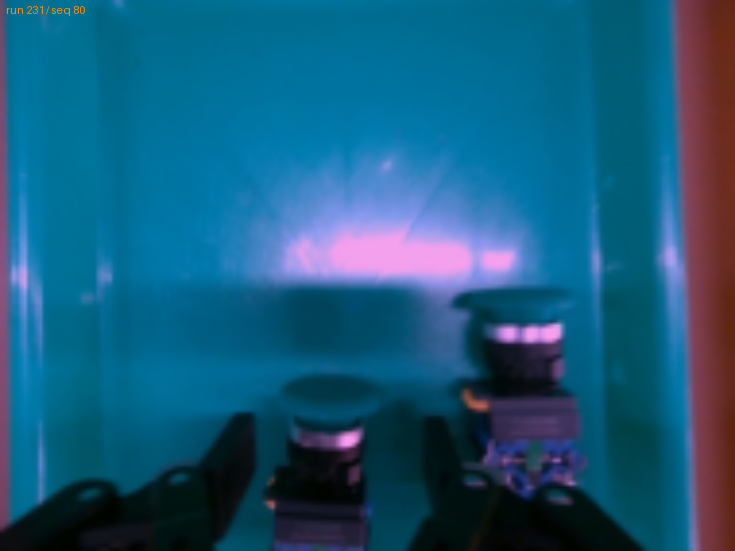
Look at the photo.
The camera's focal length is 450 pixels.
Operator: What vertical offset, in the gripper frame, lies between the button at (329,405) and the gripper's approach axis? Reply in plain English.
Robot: In the gripper frame, the vertical correction needed to align with the button at (329,405) is 1.2 cm up.
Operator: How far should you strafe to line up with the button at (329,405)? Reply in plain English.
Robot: The off-center distance of the button at (329,405) from the gripper centerline is 0.5 cm left.
